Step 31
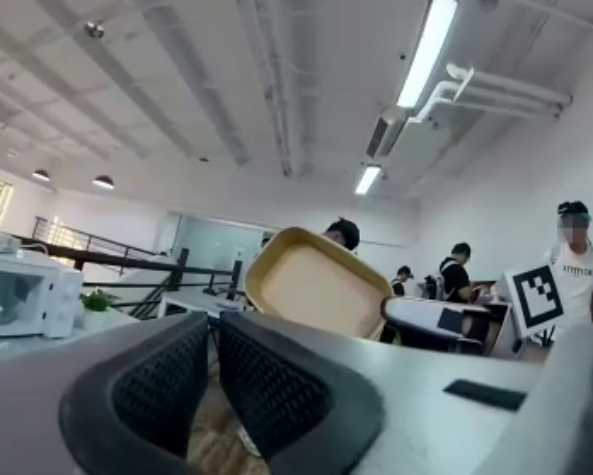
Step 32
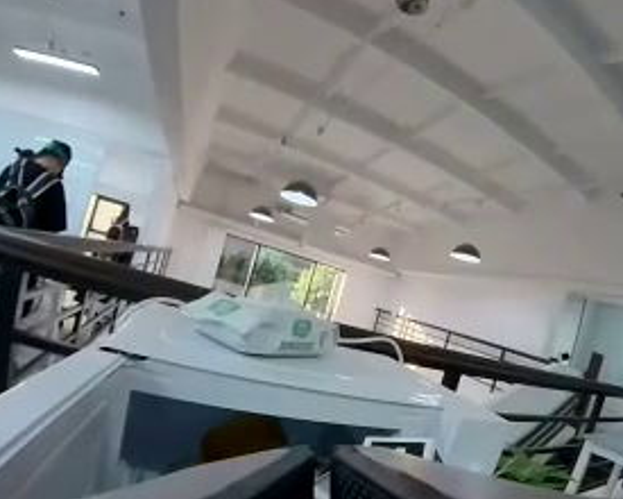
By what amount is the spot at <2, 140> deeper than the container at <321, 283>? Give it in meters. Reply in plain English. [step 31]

Estimated 3.26 m.

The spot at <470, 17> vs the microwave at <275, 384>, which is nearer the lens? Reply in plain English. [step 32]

The nearer one is the microwave at <275, 384>.

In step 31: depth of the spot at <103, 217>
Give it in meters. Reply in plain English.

It's 5.57 m away.

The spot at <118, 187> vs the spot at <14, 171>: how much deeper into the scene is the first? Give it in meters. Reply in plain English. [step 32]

3.68 m behind.

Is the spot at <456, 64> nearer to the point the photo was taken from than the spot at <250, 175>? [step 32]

Yes.

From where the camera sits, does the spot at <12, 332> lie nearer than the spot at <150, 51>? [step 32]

Yes.

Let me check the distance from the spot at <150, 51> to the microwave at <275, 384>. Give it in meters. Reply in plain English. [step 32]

approx 2.24 m

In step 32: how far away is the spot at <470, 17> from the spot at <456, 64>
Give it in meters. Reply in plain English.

I'd say 0.76 m.

